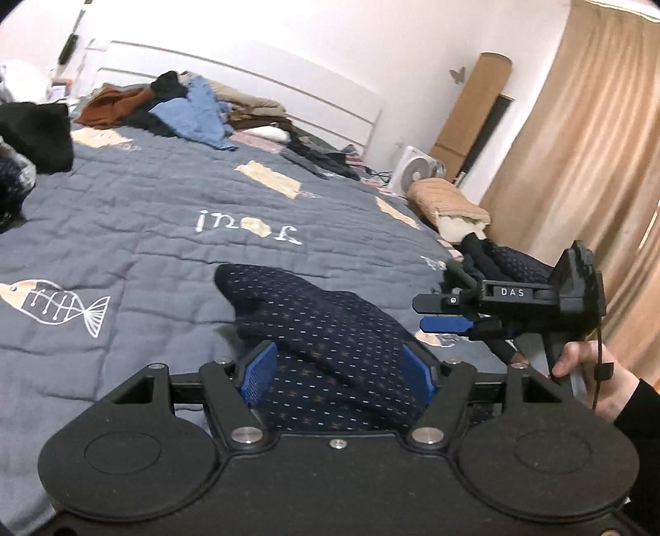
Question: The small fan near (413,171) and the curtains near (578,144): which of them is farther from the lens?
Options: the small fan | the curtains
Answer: the small fan

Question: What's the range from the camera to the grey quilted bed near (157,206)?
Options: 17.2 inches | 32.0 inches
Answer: 17.2 inches

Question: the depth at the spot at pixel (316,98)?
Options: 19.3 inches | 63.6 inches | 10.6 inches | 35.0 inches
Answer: 63.6 inches

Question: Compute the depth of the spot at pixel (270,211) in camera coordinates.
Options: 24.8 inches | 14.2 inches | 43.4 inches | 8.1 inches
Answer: 24.8 inches

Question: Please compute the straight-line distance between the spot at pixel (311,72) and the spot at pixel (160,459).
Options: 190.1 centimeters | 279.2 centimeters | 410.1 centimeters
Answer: 190.1 centimeters

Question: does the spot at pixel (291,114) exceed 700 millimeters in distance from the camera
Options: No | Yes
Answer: Yes

